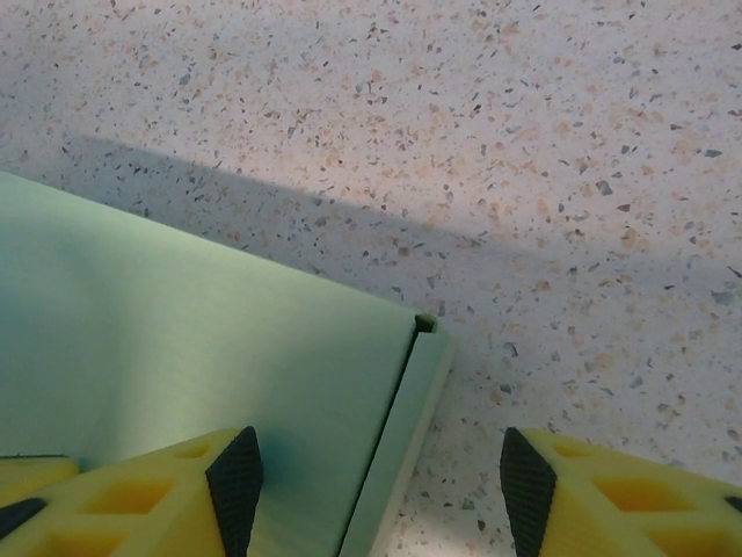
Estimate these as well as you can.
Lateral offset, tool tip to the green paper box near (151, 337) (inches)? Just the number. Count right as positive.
-2.1

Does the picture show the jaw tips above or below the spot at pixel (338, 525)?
above

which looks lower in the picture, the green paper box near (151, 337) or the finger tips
the finger tips

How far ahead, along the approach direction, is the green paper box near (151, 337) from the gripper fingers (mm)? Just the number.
22

